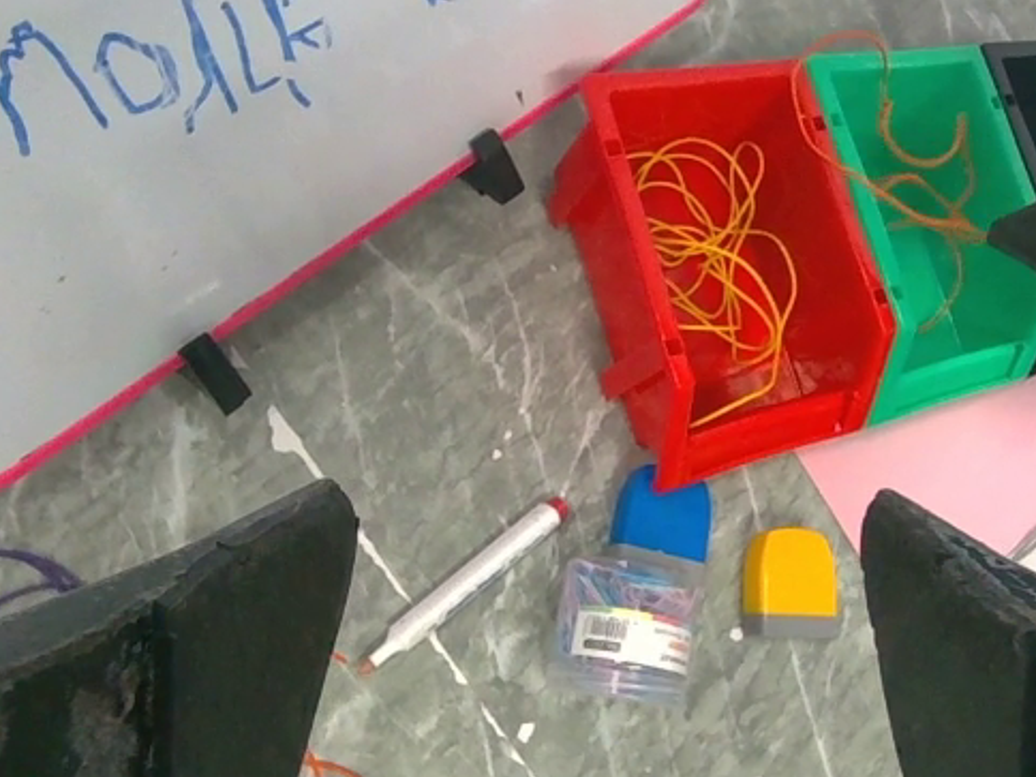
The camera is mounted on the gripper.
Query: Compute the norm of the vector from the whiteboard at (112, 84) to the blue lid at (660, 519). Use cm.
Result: 27.0
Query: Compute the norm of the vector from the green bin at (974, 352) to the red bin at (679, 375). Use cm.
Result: 19.8
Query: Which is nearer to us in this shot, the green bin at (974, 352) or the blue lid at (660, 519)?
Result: blue lid
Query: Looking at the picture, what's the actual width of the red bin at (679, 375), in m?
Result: 0.129
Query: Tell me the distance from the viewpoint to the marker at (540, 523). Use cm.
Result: 41.3
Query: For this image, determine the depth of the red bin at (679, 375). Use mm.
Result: 381
